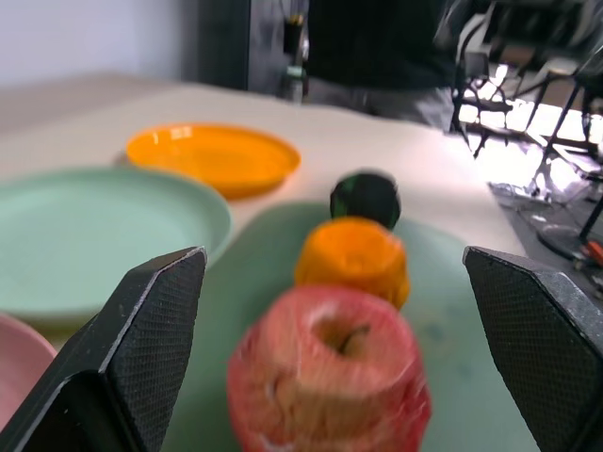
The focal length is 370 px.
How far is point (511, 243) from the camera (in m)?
0.356
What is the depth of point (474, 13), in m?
0.257
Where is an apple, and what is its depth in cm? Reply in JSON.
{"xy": [327, 376], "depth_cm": 12.0}
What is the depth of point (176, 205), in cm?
32.2
